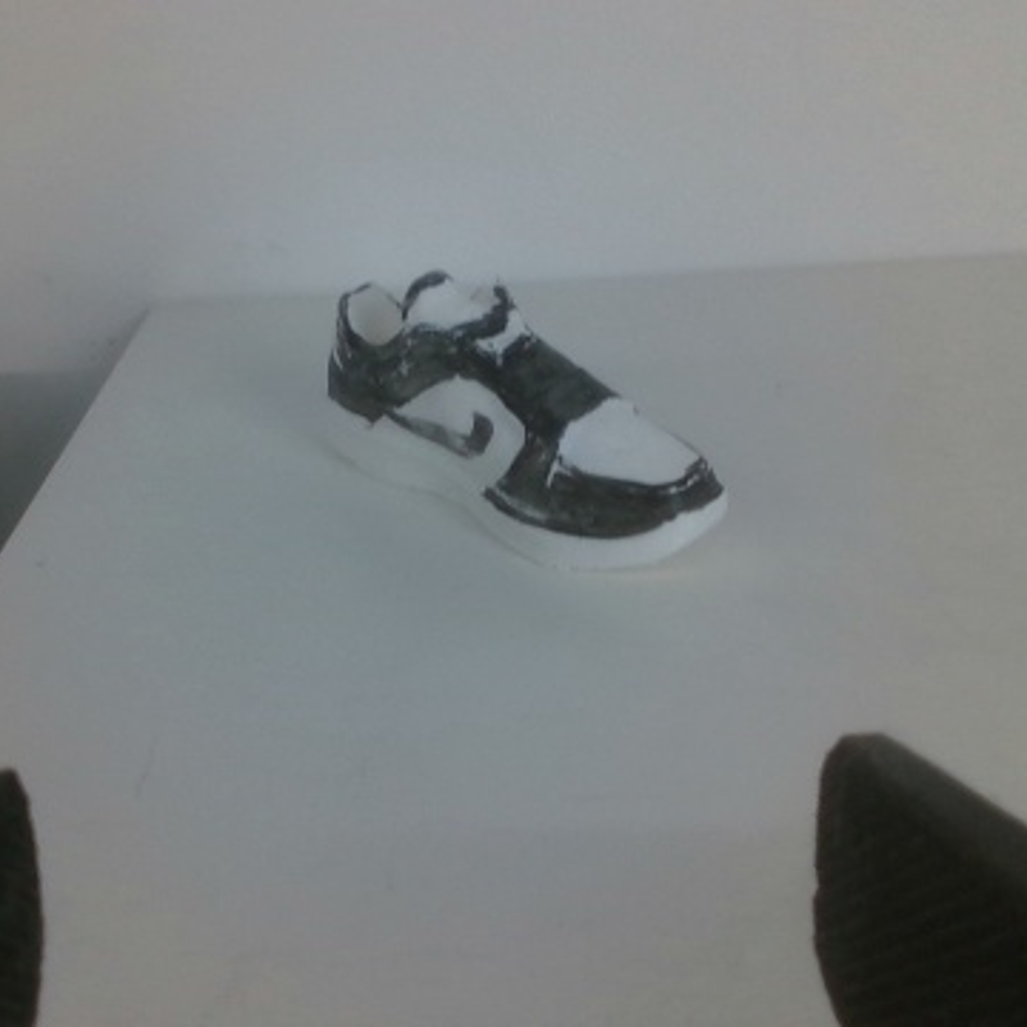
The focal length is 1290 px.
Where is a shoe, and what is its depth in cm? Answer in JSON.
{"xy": [517, 426], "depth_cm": 42.3}
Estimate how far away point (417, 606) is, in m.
0.416
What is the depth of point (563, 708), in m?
0.365
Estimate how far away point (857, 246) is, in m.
0.617
